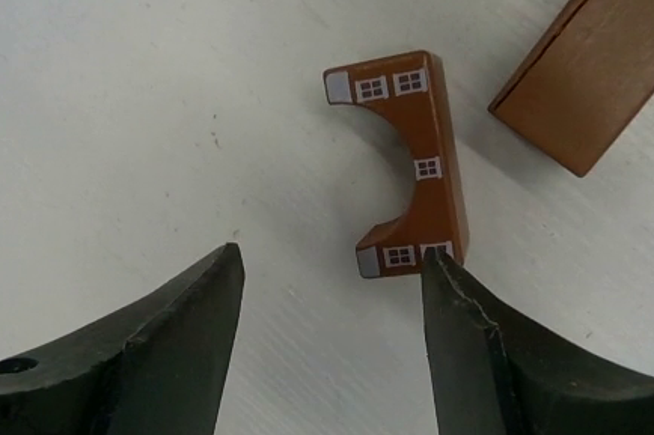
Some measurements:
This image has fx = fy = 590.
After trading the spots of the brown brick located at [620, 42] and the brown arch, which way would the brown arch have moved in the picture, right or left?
right

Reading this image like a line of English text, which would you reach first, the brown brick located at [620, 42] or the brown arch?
the brown arch

